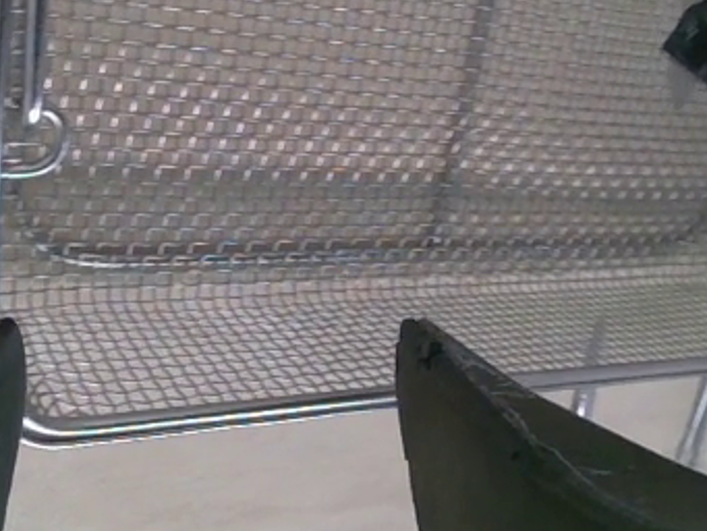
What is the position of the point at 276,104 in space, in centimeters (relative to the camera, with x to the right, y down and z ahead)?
(-2.5, -5.0, 27.7)

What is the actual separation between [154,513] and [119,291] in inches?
3.48

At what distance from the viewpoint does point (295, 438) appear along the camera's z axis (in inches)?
13.10

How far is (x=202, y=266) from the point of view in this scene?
284 mm

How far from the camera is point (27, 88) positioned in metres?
0.232

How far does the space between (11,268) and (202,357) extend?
0.061m

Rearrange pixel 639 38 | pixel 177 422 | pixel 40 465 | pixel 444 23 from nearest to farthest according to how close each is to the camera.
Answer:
pixel 177 422
pixel 40 465
pixel 444 23
pixel 639 38

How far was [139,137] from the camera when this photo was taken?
10.10 inches

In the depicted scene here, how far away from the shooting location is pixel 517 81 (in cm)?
32.6

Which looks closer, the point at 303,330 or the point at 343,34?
the point at 343,34

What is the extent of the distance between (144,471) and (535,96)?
19.3 centimetres

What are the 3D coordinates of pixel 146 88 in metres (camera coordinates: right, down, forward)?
(-0.060, -0.051, 0.251)

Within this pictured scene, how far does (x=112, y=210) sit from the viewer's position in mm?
260

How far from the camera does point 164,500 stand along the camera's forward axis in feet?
1.019

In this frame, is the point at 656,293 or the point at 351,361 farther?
the point at 656,293

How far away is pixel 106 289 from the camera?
0.880ft

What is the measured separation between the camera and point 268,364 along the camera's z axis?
263 millimetres

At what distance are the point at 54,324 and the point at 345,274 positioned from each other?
0.341ft

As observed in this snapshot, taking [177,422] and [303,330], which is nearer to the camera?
[177,422]

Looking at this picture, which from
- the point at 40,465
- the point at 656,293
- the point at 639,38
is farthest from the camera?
the point at 656,293

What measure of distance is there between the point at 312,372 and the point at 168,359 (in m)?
0.042

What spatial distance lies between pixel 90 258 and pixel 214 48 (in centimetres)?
7.3

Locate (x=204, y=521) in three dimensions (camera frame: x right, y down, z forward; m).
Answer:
(-0.055, 0.093, 0.324)
